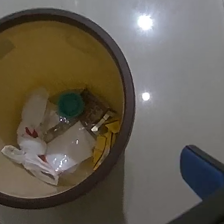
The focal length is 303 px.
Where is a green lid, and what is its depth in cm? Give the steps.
Location: (71, 103)
Edges: (66, 92), (75, 118)
Apparent size = sqrt((75 - 66)^2 + (118 - 92)^2) = 28 px
Real size: about 5.3 cm
Depth = focal length * real size / apparent size = 303 * 5.3 / 28 = 57.4 cm
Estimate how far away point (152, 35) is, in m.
0.63
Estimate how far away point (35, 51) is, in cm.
46.4
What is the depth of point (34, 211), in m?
0.54
